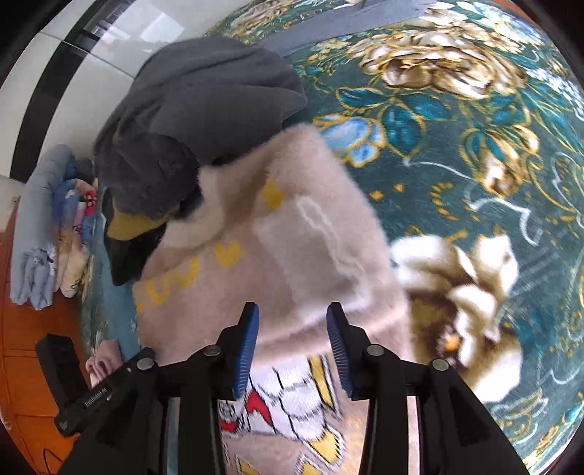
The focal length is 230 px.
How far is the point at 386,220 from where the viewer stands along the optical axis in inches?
6.07

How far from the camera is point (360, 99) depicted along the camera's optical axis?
181mm

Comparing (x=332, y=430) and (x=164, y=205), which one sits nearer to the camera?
(x=332, y=430)

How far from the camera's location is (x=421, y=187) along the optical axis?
14.3 cm

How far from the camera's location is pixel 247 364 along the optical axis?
0.267ft

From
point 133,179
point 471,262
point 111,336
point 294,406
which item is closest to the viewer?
point 471,262

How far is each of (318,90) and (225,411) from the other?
36.9 centimetres

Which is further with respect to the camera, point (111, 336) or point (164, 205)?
point (111, 336)

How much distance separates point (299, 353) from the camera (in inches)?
5.81

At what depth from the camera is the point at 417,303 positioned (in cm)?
13.3

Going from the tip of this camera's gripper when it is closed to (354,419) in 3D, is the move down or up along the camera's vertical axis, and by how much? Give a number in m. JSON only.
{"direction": "down", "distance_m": 0.084}

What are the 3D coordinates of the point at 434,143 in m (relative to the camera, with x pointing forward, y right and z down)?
(0.140, 0.117, -0.088)

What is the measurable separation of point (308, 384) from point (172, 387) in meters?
0.115

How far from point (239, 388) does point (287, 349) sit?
89mm

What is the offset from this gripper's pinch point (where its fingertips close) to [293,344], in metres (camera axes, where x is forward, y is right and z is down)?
(0.018, 0.000, 0.029)

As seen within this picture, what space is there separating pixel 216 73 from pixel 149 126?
0.091m

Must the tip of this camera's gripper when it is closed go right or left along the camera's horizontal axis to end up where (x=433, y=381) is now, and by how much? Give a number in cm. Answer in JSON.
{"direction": "right", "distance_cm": 4.8}

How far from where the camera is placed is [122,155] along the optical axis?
19.9 centimetres

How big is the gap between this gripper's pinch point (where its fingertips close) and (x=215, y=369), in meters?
0.067

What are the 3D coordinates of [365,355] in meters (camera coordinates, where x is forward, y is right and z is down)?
(0.072, 0.027, 0.038)

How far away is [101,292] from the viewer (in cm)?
48.8

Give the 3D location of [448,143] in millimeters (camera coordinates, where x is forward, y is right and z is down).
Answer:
(133, 128, -88)

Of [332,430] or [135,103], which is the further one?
[135,103]

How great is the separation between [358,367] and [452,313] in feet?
0.321

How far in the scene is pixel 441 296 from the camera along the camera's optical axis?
0.410 feet

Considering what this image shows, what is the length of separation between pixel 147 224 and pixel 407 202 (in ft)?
1.000

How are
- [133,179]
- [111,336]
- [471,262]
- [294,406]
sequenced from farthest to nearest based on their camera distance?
[111,336] → [133,179] → [294,406] → [471,262]
